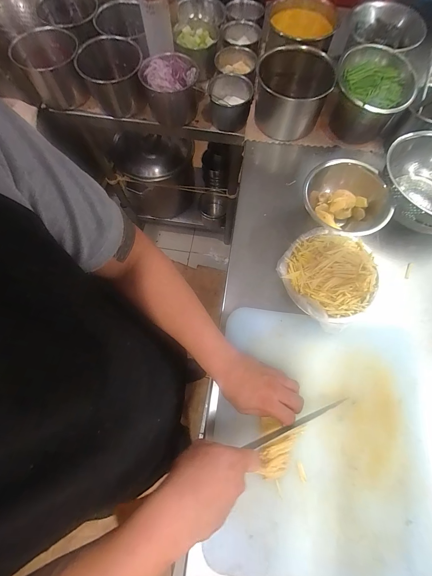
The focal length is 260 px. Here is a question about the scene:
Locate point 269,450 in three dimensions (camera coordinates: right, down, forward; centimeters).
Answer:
(8.4, 25.4, 40.0)

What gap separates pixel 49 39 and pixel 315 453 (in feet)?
3.896

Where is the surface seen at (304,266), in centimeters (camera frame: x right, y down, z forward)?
(15.5, -3.9, 44.9)

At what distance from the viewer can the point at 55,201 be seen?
0.218m

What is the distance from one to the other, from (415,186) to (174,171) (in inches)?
39.55

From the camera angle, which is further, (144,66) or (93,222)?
(144,66)

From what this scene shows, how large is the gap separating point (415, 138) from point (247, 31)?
2.028 feet

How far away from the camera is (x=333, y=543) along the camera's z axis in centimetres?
37.3

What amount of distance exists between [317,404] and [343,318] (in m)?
0.154

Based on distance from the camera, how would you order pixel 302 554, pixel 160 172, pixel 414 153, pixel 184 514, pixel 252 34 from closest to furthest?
pixel 184 514 < pixel 302 554 < pixel 414 153 < pixel 252 34 < pixel 160 172

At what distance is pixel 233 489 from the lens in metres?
0.294

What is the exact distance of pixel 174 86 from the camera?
66.7 centimetres

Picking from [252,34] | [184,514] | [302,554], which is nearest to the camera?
[184,514]

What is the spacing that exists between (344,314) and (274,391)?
17.6cm

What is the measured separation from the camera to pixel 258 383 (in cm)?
38.2

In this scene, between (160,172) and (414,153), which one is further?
(160,172)

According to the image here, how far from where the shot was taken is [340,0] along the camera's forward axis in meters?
1.150

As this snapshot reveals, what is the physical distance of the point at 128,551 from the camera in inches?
8.91

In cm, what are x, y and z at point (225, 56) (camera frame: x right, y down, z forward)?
(2.8, -69.0, 76.4)

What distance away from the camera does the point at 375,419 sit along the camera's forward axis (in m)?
0.423

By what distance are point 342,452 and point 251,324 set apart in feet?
0.812

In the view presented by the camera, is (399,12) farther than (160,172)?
No

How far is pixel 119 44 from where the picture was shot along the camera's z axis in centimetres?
69.7
